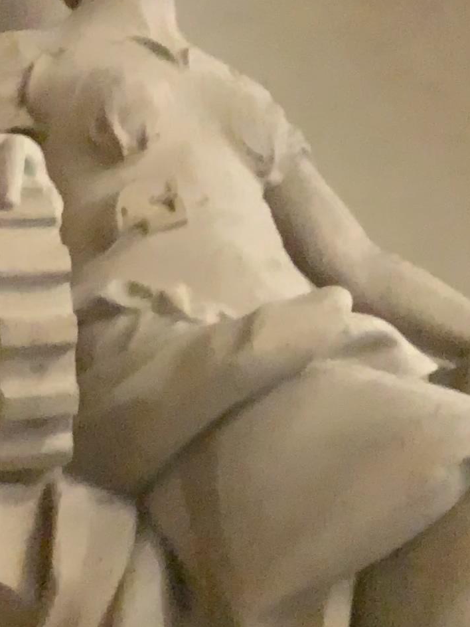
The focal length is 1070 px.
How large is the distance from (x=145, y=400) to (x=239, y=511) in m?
0.23

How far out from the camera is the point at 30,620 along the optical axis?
1.61 metres

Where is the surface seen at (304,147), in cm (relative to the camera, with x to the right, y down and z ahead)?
(20, -49, 318)

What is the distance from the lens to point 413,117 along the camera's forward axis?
387 cm

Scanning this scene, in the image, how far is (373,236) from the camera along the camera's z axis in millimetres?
3676

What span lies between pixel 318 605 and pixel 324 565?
6cm

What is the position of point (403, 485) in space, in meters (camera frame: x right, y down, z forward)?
(0.22, 0.23, 1.43)

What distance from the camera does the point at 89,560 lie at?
1.62 m

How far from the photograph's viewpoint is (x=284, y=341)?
1.65m

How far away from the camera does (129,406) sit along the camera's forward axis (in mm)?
1686

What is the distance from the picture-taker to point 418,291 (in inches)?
99.4

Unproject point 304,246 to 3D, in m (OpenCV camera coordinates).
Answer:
(0.17, -0.16, 2.64)

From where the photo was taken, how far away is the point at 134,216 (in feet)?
7.24

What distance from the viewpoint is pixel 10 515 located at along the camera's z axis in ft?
5.28
